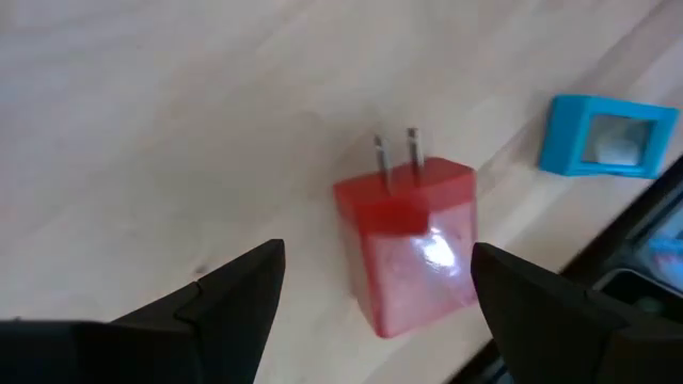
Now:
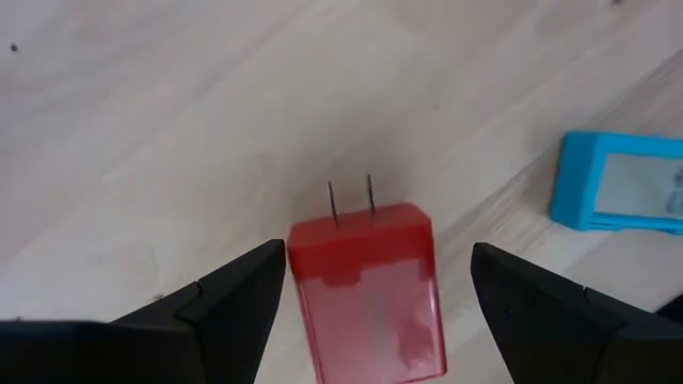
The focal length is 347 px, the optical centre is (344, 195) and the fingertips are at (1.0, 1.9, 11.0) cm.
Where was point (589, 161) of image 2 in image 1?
[578, 119]
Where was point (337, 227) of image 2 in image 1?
[383, 183]
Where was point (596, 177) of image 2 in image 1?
[583, 133]
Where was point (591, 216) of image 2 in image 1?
[577, 164]
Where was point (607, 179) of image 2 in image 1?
[590, 134]
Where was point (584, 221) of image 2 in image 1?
[571, 168]
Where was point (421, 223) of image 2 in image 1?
[464, 175]
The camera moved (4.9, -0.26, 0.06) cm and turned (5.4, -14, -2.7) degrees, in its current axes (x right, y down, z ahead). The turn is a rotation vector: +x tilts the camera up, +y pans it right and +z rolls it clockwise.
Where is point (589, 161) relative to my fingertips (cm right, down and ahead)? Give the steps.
In image 1: (578, 119)
Lens distortion: small
Corrected for the turn = (578, 119) rotated by (-5.4, 14, 2.7) degrees = (727, 155)
Parallax in x = 727 − 589 = 138 px
Pixels from centre = 727 − 344 = 383 px
Depth = (focal length × move right − pixels from centre × move ahead) / parallax = (347 × 4.9 − 383 × 0.06) / 138 = (1700.3 − 22.98) / 138 = 1677.32 / 138 = 12.2 cm
Right of the camera = (x − centre x) × depth / focal length = (589 − 344) × 12.2 / 347 = 8.6 cm
Down from the camera = (y − centre y) × depth / focal length = (161 − 195) × 12.2 / 347 = -1.2 cm
From the fingertips = (right, down, depth) − fingertips = (8.6, -1.2, 12.2) − (1.0, 1.9, 11.0) = (7.6, -3.1, 1.2) cm
Between the fingers? no
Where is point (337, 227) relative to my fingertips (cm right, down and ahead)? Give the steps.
In image 1: (383, 183)
Lens distortion: small
Corrected for the turn = (383, 183) rotated by (-5.4, 14, 2.7) degrees = (473, 220)
Parallax in x = 473 − 337 = 136 px
Pixels from centre = 473 − 344 = 129 px
Depth = (focal length × move right − pixels from centre × move ahead) / parallax = (347 × 4.9 − 129 × 0.06) / 136 = (1700.3 − 7.74) / 136 = 1692.56 / 136 = 12.4 cm
Right of the camera = (x − centre x) × depth / focal length = (337 − 344) × 12.4 / 347 = -0.3 cm
Down from the camera = (y − centre y) × depth / focal length = (227 − 195) × 12.4 / 347 = 1.1 cm
From the fingertips = (right, down, depth) − fingertips = (-0.3, 1.1, 12.4) − (1.0, 1.9, 11.0) = (-1.3, -0.8, 1.4) cm
Between the fingers? no
